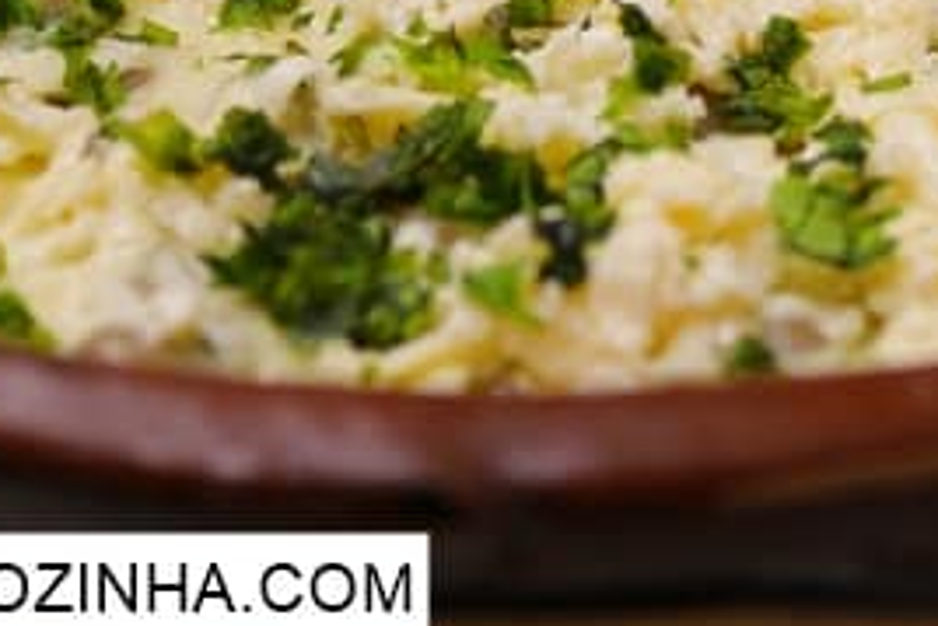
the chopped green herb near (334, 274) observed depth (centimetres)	39.1
